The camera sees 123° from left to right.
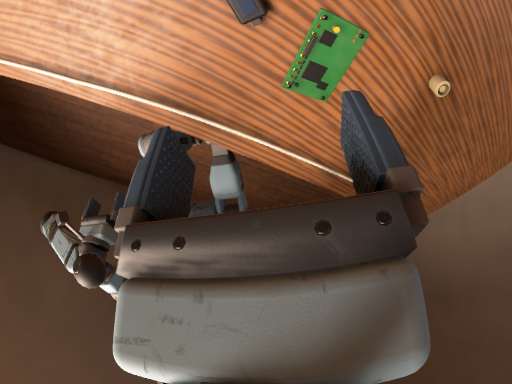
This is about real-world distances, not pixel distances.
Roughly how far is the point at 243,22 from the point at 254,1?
50mm

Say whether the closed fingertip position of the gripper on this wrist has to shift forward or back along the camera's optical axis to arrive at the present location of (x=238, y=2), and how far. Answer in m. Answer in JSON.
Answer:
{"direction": "forward", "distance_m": 0.218}

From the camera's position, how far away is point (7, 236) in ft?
3.95

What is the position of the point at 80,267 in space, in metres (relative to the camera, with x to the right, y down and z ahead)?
(-0.354, 0.152, 0.373)

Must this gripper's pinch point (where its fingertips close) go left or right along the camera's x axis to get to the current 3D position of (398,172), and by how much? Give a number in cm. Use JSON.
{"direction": "right", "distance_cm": 4.7}

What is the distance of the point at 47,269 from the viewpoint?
1341 mm

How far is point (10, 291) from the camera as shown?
1.04 m

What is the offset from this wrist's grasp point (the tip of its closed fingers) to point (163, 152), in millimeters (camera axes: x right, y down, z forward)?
(-48, 13, -15)

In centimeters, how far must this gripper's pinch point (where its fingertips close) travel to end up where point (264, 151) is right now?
61.9

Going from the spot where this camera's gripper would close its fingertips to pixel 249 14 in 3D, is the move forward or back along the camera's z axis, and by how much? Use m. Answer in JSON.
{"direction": "forward", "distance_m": 0.240}

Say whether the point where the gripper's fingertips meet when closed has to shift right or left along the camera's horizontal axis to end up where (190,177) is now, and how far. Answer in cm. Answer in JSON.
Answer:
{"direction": "left", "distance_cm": 4.1}

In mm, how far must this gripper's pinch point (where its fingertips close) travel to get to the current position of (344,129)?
46

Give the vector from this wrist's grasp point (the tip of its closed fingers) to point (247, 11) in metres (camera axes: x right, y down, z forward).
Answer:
(-0.018, -0.310, 0.235)

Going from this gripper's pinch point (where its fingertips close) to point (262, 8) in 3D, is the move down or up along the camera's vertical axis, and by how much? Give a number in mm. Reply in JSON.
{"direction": "up", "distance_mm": 316}

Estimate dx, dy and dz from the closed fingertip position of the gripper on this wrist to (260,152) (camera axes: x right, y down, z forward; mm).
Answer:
(13, -91, 615)

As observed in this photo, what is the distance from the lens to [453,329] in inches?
54.75

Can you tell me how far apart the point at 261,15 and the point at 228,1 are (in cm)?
7.0

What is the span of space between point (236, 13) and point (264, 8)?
5.5 cm

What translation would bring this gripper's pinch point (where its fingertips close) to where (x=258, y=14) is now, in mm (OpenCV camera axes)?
(3, -308, 243)

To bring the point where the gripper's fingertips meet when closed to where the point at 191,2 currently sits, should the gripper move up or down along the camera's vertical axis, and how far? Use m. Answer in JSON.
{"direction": "up", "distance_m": 0.344}
